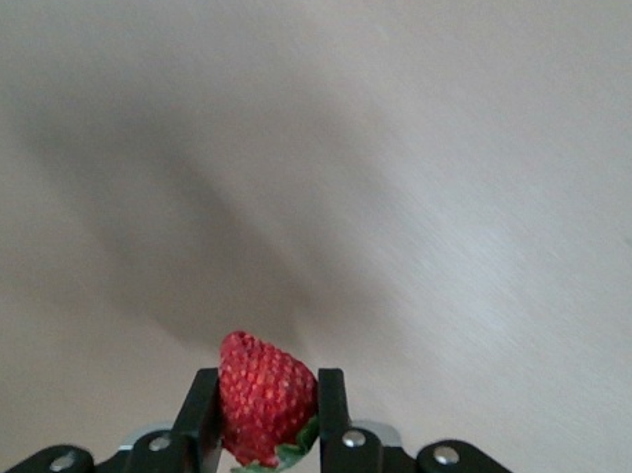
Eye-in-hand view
How far back from the lens is point (445, 239)?
=> 18.1 cm.
Looking at this photo, what's the depth of point (387, 112)?
=> 17.5 cm.
Depth to point (31, 200), please.
=> 18.2 cm.
Between point (387, 112) and point (242, 282), what's the distance?
=> 7.6 cm.
What's the depth of point (242, 282) in this frame?
=> 18.5 cm.
